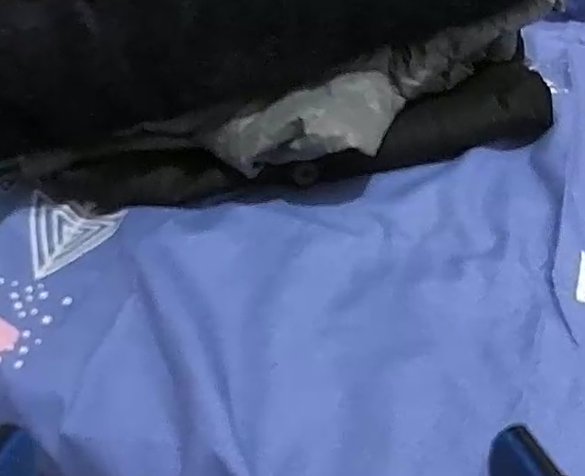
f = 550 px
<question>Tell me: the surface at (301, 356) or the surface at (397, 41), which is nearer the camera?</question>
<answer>The surface at (301, 356).</answer>
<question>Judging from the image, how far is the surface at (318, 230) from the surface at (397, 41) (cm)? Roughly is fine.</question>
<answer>14 centimetres.</answer>
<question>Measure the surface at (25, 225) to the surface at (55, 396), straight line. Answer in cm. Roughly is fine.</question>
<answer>16 centimetres.</answer>
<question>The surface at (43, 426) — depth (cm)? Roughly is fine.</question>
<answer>29 centimetres.</answer>
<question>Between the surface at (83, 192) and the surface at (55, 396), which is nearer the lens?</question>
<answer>The surface at (55, 396).</answer>
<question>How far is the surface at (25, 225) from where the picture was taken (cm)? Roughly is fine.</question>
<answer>40 centimetres.</answer>
